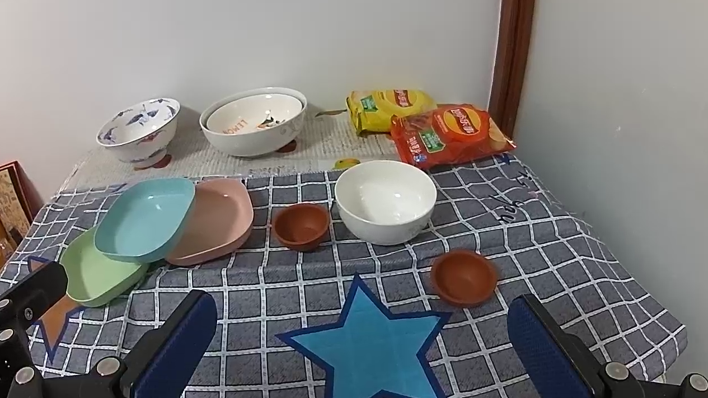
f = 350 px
If this photo were rotated 90 degrees counterclockwise, would the blue-and-white bowl located at column 151, row 116 end up nearer the top or bottom? -> bottom
If the pink plate located at column 219, row 225 were slid straight up to the top edge of the photo, would it still be in the right half? -> no
If air were blown at the blue-and-white bowl located at column 151, row 116 from the photo's middle outward, which way would the blue-and-white bowl located at column 151, row 116 be pushed, right or left? -> left
If an object sitting exactly at the photo's centre swapped places with the small brown dish located at column 465, row 278, which way would the small brown dish located at column 465, row 278 move, right or left? -> left
